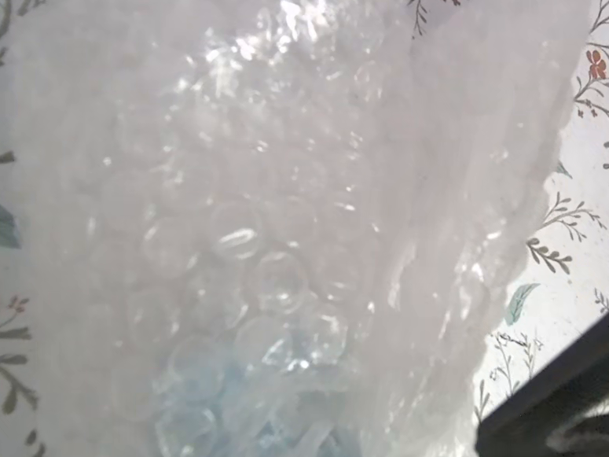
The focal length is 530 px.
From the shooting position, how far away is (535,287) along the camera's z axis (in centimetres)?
19.5

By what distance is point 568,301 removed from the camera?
19.9 centimetres

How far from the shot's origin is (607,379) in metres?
0.08

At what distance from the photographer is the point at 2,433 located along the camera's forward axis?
121mm

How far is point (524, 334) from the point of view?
0.18 meters
